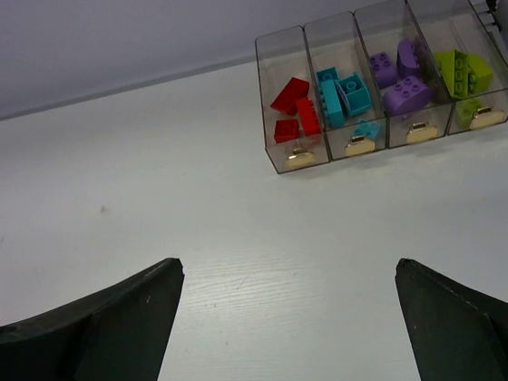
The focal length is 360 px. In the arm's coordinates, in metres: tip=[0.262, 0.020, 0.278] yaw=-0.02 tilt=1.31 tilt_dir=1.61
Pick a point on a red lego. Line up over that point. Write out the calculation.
Red lego: at (295, 90)
Spot straight below the gripper: (347, 343)
Gap right in the image ≈ -0.051 m
Gap up in the image ≈ 0.363 m
Image right, in the arm's axes = (cos(yaw), sin(yaw)) = (cos(-0.02), sin(-0.02)) = (1.000, -0.020)
Image up, in the arm's axes = (-sin(yaw), cos(yaw)) = (0.020, 1.000)
Move = gap right · image right + gap up · image up = -0.051 · (1.000, -0.020) + 0.363 · (0.020, 1.000) = (-0.044, 0.364) m
Target = tip + move = (0.262, 0.020) + (-0.044, 0.364) = (0.218, 0.384) m
Distance to move = √((-0.044)² + 0.364²) = 0.367 m
Lined up before the move (within 0.02 m)? 0.367 ≥ 0.02, so no
